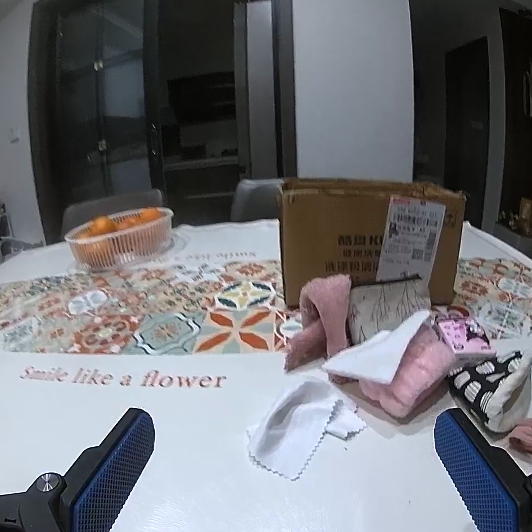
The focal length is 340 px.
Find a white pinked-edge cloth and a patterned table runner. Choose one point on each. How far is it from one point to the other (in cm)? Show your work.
White pinked-edge cloth: pixel (298, 429), depth ~ 26.4 cm
Patterned table runner: pixel (104, 319), depth ~ 44.1 cm
Offset across the image ~ 29.2 cm
Depth offset = 44.1 - 26.4 = 17.7 cm
Total distance = sqrt(offset across the image**2 + depth offset**2) = sqrt(29.2**2 + 17.7**2) = 34.1 cm
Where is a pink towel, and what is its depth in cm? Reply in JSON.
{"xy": [323, 314], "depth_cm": 31.6}
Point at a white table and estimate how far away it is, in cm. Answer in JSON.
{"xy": [21, 425], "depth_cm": 25.0}
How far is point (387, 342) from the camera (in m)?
0.265
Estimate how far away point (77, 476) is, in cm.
6.6
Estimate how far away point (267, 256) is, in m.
0.637
